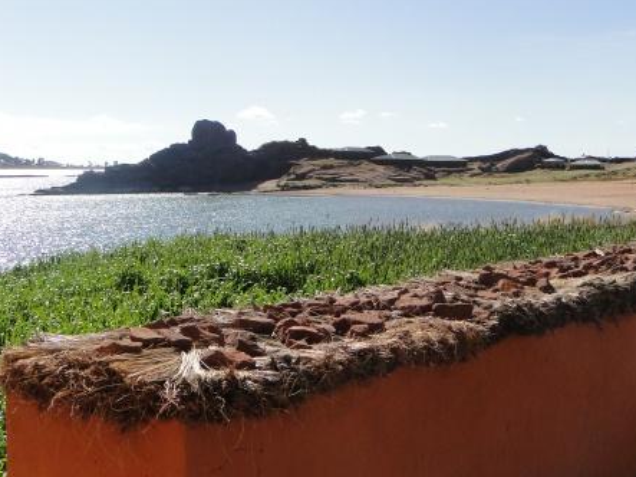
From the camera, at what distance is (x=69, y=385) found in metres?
2.49

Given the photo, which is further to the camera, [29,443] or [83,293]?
[83,293]

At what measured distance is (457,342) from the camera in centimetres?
314

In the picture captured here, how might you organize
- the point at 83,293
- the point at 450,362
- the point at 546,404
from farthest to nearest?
the point at 83,293 → the point at 546,404 → the point at 450,362

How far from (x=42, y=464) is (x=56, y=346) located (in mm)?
329

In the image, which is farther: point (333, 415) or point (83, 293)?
point (83, 293)

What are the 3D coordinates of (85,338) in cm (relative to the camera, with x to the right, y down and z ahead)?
(-71, 30, 288)

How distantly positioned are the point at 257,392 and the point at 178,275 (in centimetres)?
1046

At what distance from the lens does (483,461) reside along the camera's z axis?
3452mm

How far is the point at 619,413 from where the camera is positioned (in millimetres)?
4344

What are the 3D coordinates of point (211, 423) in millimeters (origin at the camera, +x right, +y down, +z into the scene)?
(-262, 455, 2338)

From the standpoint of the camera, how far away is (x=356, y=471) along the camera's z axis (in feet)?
9.30

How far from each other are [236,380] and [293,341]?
596 millimetres

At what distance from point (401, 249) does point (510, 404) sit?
12854 mm

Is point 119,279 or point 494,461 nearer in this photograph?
point 494,461

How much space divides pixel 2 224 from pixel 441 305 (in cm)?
5790

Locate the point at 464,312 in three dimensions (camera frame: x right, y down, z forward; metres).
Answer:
(0.53, 0.27, 3.44)

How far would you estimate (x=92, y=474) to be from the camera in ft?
8.24

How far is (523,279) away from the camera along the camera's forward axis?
4.53 metres

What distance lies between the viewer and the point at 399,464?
3.01 m

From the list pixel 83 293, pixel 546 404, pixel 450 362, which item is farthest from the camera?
pixel 83 293

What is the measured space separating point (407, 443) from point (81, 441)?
41.2 inches

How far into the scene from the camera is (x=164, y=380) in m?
2.35
